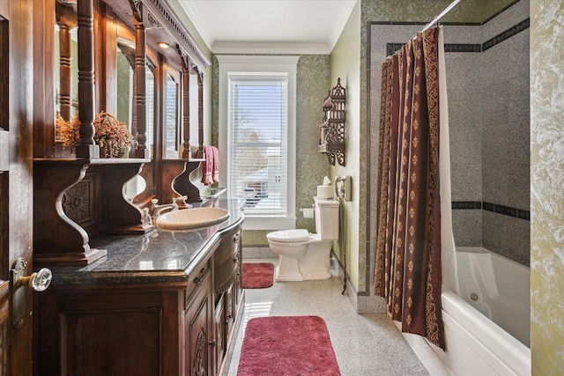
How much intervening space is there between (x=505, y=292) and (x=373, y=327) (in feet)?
3.13

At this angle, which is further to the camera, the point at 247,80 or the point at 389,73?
the point at 247,80

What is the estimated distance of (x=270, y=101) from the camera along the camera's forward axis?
4184 millimetres

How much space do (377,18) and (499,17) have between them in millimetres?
918

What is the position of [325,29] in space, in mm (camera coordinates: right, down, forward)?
(475, -1728, 3652)

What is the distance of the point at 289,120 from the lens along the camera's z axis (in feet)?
13.6

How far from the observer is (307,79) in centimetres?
418

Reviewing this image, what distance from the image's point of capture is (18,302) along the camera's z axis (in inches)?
32.0

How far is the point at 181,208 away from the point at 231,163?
6.87ft

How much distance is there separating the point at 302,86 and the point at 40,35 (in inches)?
133

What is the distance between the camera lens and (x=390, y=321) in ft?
8.59

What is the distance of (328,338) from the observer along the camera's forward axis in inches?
93.0

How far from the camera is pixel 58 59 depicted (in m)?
1.22

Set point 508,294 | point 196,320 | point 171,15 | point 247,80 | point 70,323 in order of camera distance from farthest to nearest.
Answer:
point 247,80 → point 508,294 → point 171,15 → point 196,320 → point 70,323

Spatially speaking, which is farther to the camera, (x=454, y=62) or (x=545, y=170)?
(x=454, y=62)

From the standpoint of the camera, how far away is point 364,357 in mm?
2152

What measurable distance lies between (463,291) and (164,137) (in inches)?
95.8

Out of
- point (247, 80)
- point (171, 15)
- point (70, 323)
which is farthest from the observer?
point (247, 80)

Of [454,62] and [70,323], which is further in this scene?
[454,62]

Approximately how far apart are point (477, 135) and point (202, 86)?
7.88 ft

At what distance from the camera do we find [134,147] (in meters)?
1.84

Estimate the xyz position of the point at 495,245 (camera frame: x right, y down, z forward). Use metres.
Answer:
(1.69, 0.45, 2.66)

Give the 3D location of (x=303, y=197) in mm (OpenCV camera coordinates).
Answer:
(273, 123, 4238)
